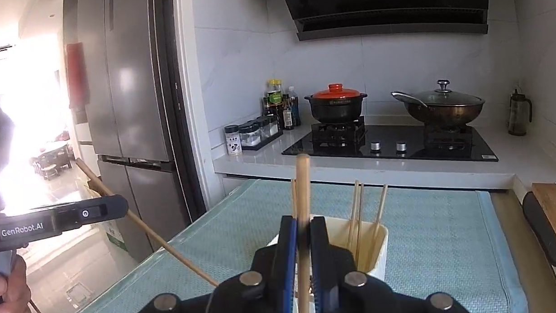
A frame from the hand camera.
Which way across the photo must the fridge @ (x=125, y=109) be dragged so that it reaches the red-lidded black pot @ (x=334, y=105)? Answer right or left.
Right
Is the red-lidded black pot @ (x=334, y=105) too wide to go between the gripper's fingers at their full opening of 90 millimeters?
Yes
